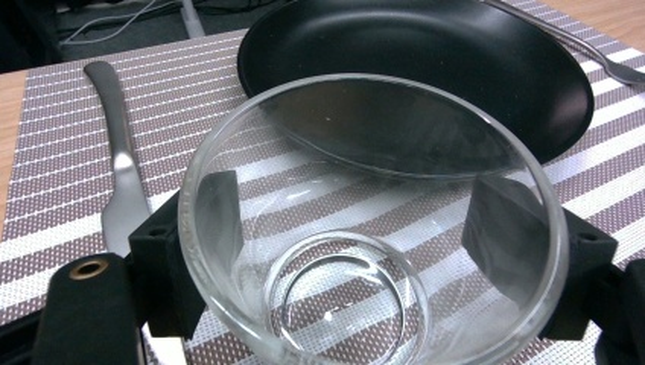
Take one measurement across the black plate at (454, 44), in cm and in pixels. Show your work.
Actual size ~ 21.2 cm
Edges: (256, 24), (592, 101)
Size in pixels = sqrt((592 - 256)**2 + (101 - 24)**2) = 345 px
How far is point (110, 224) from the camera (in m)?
0.152
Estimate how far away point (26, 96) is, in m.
0.217
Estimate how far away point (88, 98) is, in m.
0.217
